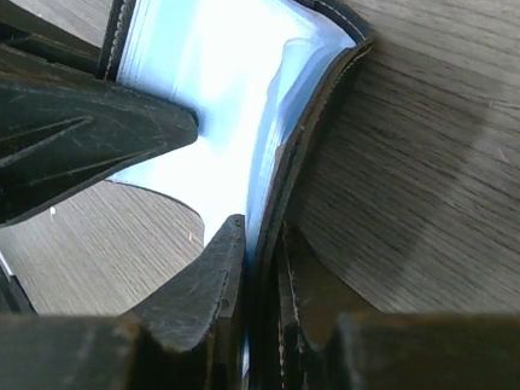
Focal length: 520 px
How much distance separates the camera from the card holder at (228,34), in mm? 153 millimeters from the camera.
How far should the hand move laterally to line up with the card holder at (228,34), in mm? Looks like 10 millimeters to the left.
